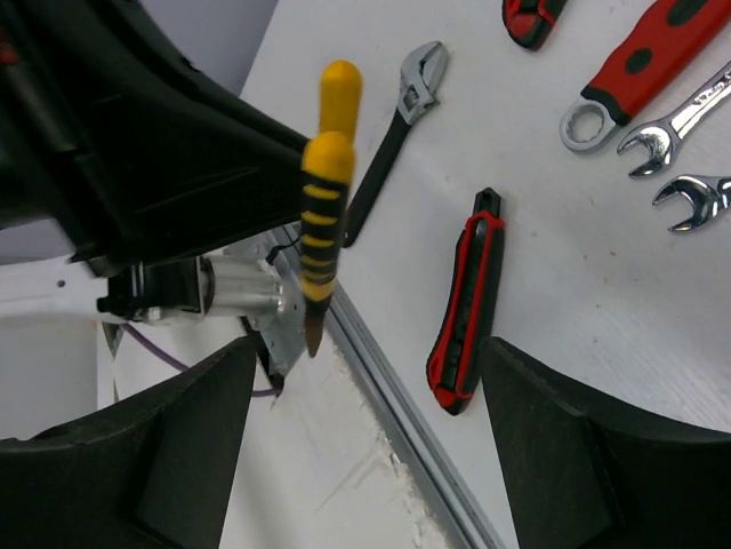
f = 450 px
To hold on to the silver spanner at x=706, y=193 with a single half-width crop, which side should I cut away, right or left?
left

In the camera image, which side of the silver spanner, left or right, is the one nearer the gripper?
left

